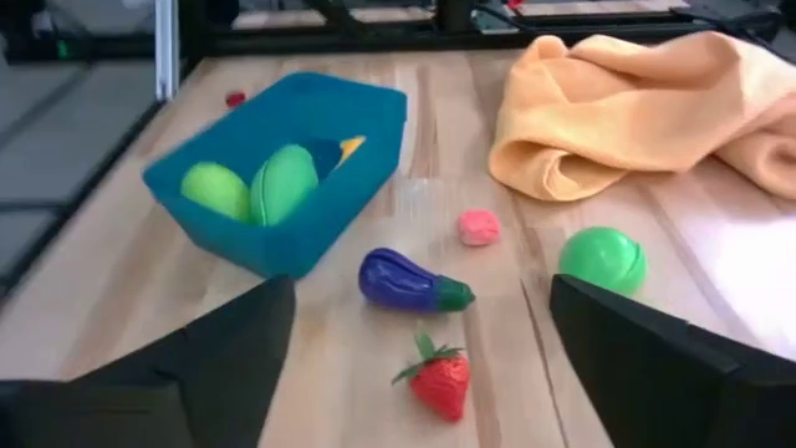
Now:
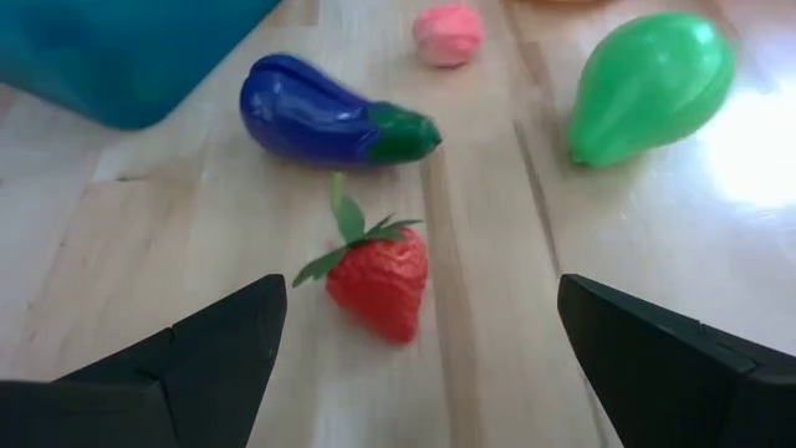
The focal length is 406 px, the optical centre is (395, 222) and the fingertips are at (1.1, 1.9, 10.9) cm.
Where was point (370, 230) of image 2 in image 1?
[437, 352]
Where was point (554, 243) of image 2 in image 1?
[547, 365]
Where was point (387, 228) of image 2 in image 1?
[446, 351]
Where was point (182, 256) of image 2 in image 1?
[321, 365]
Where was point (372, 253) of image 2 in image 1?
[439, 366]
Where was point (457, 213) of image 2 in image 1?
[485, 343]
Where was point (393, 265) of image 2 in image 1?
[450, 374]
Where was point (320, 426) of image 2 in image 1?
out of view
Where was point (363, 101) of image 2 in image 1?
[430, 275]
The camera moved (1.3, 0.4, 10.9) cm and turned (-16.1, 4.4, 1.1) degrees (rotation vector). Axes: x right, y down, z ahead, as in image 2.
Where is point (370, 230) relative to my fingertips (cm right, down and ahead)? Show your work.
Same point in image 1: (437, 352)
Lens distortion: small
Without the rotation = (437, 352) rotated by (16.1, -4.4, -1.1) degrees = (406, 233)
Shift in x = 406 - 370 = 36 px
Pixels from centre = 406 - 395 = 11 px
Depth = (focal length * move right - pixels from centre * move ahead) / shift = (406 * 1.3 - 11 * 10.9) / 36 = (527.8 - 119.9) / 36 = 407.9 / 36 = 11.3 cm
Right of the camera = (x - centre x) * depth / focal length = (370 - 395) * 11.3 / 406 = -0.7 cm
Down from the camera = (y - centre y) * depth / focal length = (230 - 222) * 11.3 / 406 = 0.2 cm
Offset = (right, down, depth) - fingertips = (-0.7, 0.2, 11.3) - (1.1, 1.9, 10.9) = (-1.8, -1.7, 0.4) cm
Between the fingers? maybe
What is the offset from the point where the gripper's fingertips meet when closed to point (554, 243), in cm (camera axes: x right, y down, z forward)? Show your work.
Same point in image 1: (547, 365)
Lens distortion: small
Without the rotation = (547, 365) rotated by (16.1, -4.4, -1.1) degrees = (507, 241)
Shift in x = 507 - 554 = -47 px
Pixels from centre = 507 - 395 = 112 px
Depth = (focal length * move right - pixels from centre * move ahead) / shift = (406 * 1.3 - 112 * 10.9) / (-47) = (527.8 - 1220.8) / (-47) = -693 / (-47) = 14.7 cm
Right of the camera = (x - centre x) * depth / focal length = (554 - 395) * 14.7 / 406 = 5.8 cm
Down from the camera = (y - centre y) * depth / focal length = (243 - 222) * 14.7 / 406 = 0.8 cm
Offset = (right, down, depth) - fingertips = (5.8, 0.8, 14.7) - (1.1, 1.9, 10.9) = (4.7, -1.1, 3.8) cm
Between the fingers? no
